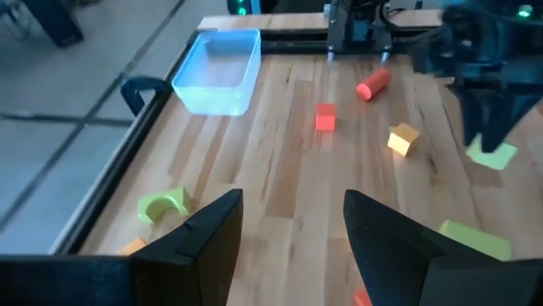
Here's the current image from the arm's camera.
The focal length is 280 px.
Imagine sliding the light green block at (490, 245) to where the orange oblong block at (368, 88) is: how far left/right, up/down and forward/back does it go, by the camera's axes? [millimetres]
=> left: 64 millimetres, then up: 204 millimetres, then forward: 180 millimetres
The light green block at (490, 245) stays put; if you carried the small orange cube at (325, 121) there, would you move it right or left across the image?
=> right
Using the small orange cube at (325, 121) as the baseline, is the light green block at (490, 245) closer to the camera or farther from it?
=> closer
